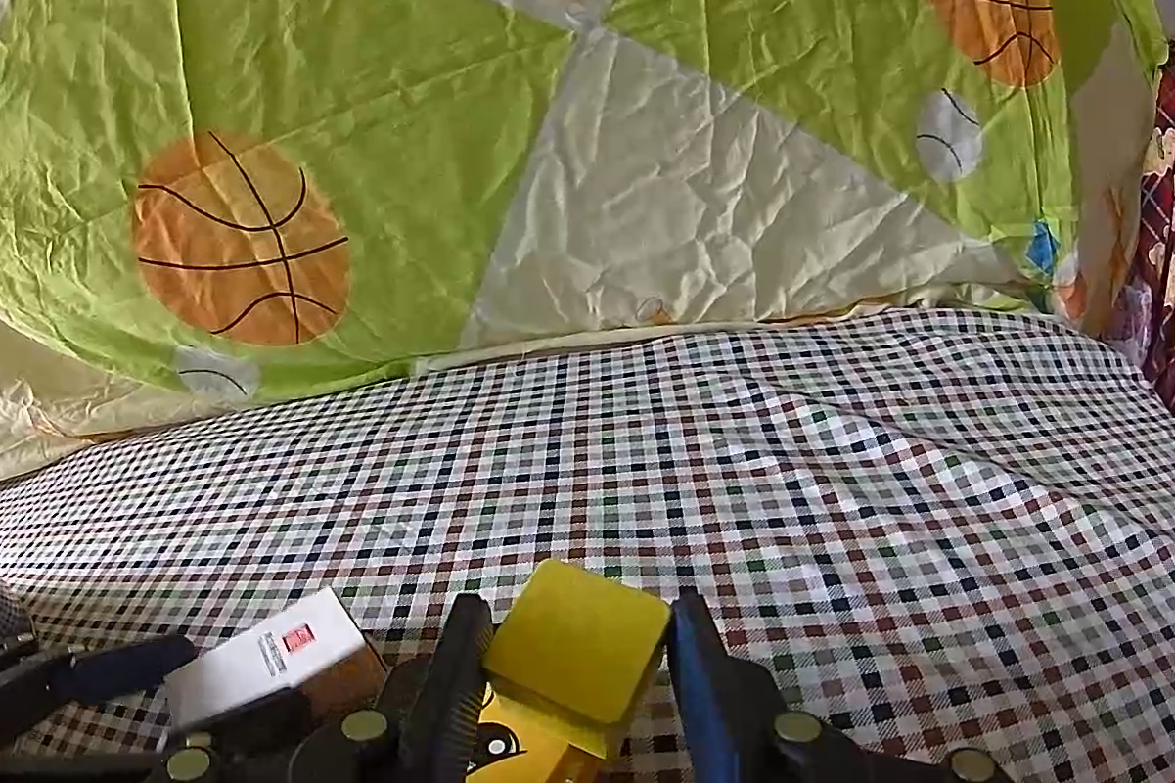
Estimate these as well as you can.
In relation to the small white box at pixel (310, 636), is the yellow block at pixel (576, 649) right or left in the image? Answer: right
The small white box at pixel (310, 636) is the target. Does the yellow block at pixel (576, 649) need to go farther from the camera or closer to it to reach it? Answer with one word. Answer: farther
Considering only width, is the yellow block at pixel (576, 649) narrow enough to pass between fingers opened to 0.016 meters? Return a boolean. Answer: false
